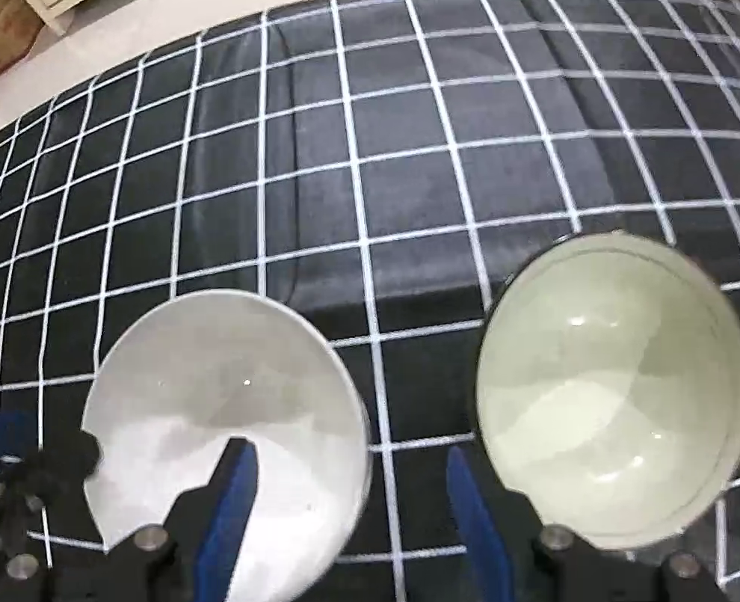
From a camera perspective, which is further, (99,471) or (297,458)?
(297,458)

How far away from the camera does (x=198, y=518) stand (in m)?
0.080

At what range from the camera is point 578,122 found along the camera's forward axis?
8.58 inches

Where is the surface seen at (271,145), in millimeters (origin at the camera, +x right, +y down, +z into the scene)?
(-54, -87, 242)

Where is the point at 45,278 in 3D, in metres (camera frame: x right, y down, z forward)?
(-0.211, -0.018, 0.244)

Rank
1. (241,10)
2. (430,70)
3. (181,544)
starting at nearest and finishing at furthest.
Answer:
(181,544) < (430,70) < (241,10)

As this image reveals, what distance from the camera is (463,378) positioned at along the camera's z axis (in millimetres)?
188

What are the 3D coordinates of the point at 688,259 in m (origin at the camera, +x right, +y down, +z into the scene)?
(0.112, -0.016, 0.132)

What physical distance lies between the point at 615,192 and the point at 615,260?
0.081m

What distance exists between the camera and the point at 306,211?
0.225m

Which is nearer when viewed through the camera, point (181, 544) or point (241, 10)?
point (181, 544)

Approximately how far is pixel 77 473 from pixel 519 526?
0.134 meters

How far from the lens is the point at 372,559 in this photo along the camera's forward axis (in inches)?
6.66

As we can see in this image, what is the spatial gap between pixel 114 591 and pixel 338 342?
0.150 m

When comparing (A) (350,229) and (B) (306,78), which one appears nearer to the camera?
(A) (350,229)

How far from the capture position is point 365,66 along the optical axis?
0.823 ft

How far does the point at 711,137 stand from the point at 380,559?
29.0 centimetres

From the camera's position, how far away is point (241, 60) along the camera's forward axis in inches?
10.68

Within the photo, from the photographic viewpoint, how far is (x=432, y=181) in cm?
21.9

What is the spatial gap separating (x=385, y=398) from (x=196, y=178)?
0.537ft

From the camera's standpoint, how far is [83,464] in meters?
0.125

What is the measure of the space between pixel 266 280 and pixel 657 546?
0.724 ft

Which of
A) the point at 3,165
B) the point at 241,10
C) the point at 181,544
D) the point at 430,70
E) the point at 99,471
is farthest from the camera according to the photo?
the point at 241,10
